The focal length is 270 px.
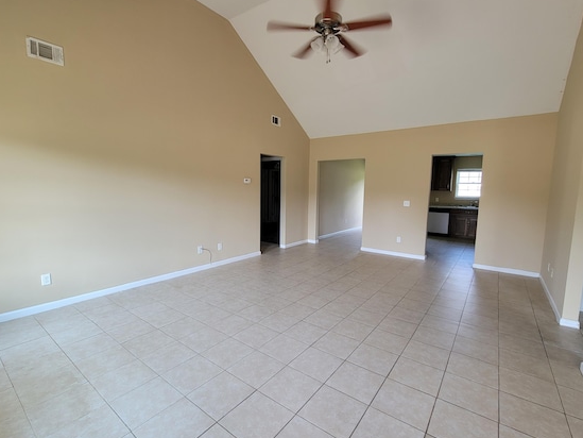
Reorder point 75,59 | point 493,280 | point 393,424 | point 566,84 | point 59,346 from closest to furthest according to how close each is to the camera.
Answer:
point 393,424, point 59,346, point 75,59, point 566,84, point 493,280

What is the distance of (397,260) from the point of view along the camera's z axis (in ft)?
17.6

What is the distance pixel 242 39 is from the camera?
4.71m

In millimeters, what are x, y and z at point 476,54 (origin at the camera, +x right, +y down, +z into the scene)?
(2521, -2242, 3539)

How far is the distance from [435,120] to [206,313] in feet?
16.6

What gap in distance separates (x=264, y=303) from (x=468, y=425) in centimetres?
220

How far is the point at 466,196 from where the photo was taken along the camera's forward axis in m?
7.81

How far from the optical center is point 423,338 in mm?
2559

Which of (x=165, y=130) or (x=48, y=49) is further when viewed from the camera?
(x=165, y=130)

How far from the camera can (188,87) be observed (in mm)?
4029

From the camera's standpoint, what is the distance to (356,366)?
7.05 ft

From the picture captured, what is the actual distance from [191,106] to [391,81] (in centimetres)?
326

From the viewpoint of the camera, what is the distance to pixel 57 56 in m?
2.85

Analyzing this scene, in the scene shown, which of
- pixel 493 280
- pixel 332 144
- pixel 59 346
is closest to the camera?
pixel 59 346

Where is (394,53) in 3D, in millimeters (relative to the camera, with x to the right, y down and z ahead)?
(1520, -2438, 3836)

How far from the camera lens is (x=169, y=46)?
376 cm

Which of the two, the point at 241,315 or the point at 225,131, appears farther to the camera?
the point at 225,131

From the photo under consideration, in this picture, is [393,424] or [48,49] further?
[48,49]

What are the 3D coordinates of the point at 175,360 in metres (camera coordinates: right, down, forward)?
(-0.94, 1.15, 2.20)

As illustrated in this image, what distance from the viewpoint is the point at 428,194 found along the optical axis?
17.2 feet

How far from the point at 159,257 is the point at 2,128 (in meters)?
2.18

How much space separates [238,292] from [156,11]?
398 cm

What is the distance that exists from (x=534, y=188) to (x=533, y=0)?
106 inches
